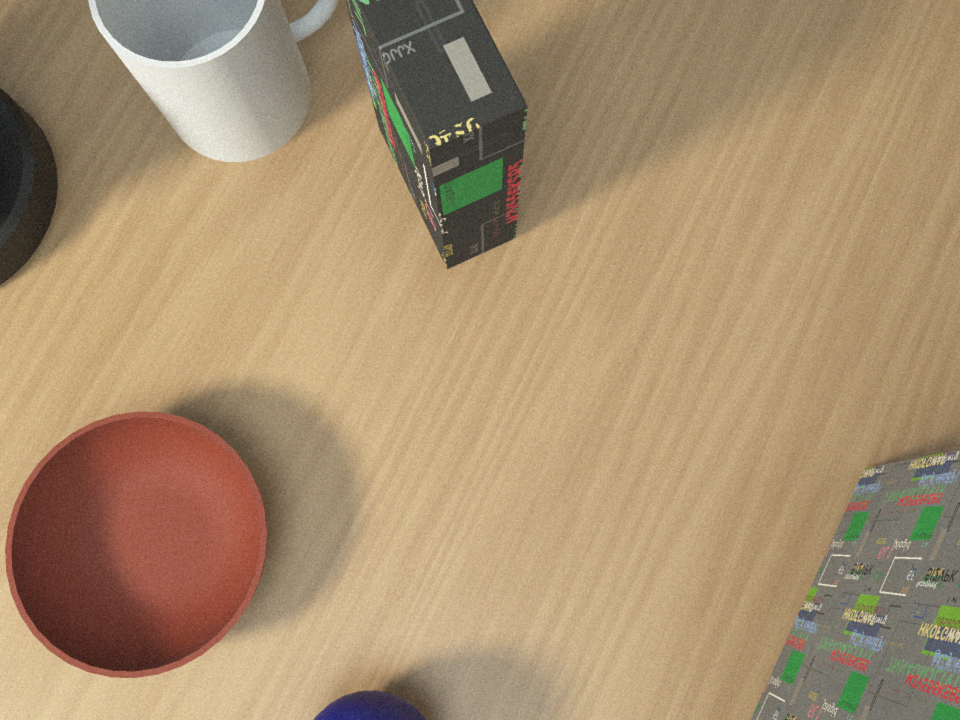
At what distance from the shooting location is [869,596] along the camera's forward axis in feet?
1.322

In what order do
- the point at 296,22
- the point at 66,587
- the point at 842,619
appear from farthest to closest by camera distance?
the point at 296,22, the point at 66,587, the point at 842,619

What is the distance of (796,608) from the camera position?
47.6 centimetres

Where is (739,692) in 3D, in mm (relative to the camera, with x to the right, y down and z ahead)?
(130, 167, 469)

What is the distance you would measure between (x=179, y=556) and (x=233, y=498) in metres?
0.041

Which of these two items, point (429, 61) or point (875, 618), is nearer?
point (429, 61)

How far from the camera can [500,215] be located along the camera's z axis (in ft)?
1.530

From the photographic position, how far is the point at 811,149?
0.524 meters

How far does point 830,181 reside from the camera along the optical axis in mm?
520

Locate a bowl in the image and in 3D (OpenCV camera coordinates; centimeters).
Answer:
(136, 544), at (-17.7, 9.5, 48.1)

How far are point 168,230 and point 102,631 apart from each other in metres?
0.214

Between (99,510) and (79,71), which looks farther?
(79,71)

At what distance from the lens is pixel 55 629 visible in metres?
0.451

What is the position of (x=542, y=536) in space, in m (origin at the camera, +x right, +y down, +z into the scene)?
(0.032, 0.092, 0.484)

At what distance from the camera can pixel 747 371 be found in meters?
0.500

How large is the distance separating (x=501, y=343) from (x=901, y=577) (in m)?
0.224

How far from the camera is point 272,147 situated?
0.521m

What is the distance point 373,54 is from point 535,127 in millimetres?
156
